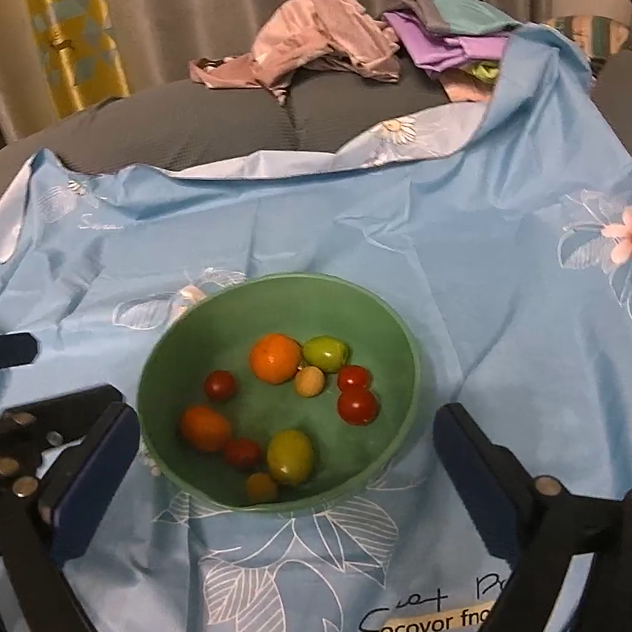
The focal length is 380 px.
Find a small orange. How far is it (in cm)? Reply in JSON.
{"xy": [276, 354], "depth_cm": 31.9}
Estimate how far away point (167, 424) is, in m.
0.27
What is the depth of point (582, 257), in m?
0.39
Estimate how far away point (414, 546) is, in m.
0.19
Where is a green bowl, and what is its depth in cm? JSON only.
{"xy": [218, 331], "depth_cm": 34.0}
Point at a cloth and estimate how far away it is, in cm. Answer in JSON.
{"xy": [362, 598], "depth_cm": 18.7}
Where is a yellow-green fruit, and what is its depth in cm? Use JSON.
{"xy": [290, 448], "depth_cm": 25.5}
